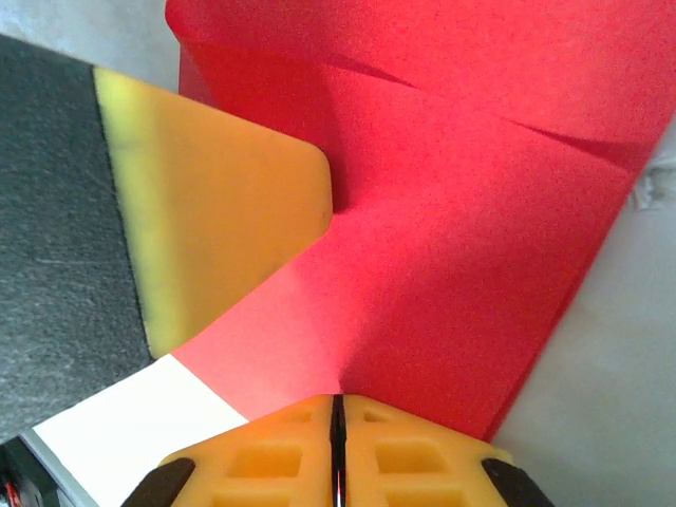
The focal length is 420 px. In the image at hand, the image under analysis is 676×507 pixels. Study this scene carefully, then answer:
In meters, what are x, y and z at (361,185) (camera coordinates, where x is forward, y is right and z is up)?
(0.076, 0.004, 0.013)

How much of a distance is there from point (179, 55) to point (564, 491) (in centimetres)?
11.9

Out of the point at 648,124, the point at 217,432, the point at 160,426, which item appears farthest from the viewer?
the point at 160,426

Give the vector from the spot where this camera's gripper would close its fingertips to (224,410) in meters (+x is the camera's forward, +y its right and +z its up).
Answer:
(0.033, -0.035, -0.011)

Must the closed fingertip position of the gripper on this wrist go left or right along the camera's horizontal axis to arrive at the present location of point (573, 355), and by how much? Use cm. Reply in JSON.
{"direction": "right", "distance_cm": 3.4}

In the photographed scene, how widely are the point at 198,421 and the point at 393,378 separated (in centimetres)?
8.6

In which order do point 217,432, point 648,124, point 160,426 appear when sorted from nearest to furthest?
point 648,124 < point 217,432 < point 160,426

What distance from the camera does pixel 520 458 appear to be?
0.07 m

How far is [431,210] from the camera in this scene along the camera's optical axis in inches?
2.70

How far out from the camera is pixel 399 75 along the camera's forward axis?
0.07 meters

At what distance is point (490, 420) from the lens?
0.07 meters

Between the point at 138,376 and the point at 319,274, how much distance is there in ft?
0.36

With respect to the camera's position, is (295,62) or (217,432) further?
(217,432)

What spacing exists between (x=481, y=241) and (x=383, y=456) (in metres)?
0.04

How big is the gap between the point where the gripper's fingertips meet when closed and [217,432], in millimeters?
59

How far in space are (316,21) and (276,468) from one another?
79 millimetres

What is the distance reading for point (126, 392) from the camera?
170 millimetres

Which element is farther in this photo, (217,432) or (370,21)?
(217,432)

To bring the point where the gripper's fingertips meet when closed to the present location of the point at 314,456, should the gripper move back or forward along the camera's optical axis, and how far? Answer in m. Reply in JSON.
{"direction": "back", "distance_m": 0.029}

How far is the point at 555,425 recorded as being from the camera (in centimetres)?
6.6

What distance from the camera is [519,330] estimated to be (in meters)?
0.07

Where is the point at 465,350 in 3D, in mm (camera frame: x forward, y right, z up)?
(71, 22, -16)

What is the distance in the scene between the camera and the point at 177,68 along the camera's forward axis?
0.325 feet

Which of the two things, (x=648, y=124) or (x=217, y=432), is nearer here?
(x=648, y=124)

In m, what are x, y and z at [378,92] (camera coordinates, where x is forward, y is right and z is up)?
(0.069, 0.007, 0.028)

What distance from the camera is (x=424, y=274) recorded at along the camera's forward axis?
73mm
